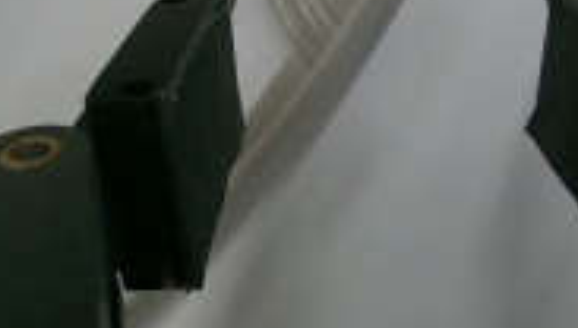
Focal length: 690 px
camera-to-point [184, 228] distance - 83 mm.
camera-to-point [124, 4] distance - 139 mm.
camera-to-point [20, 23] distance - 140 mm.
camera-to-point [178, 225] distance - 83 mm.
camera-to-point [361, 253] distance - 137 mm.
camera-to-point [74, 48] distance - 140 mm.
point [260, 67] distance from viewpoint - 136 mm.
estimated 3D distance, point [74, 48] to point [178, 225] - 71 mm.
